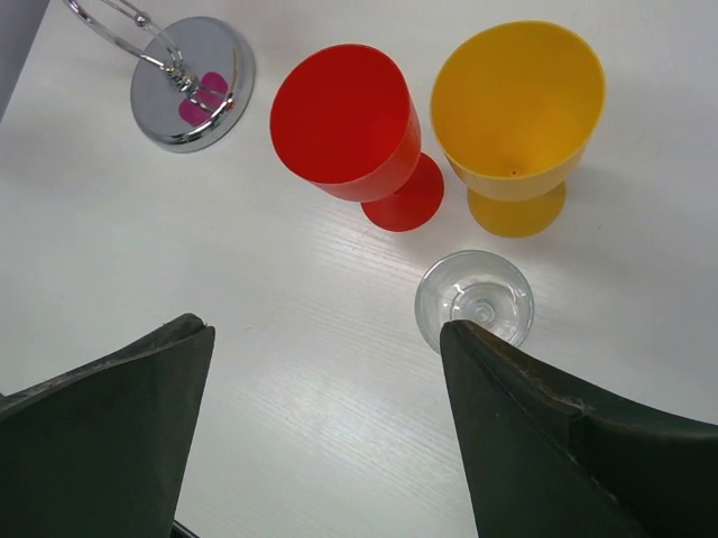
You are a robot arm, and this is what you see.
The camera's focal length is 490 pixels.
Sweeping your eyes right to left across the picture, which one do you see second, the red cup or the yellow goblet? -> the red cup
Printed on a clear overhead transparency and flipped over, which side of the red cup would the yellow goblet show up on, left or right? -> left
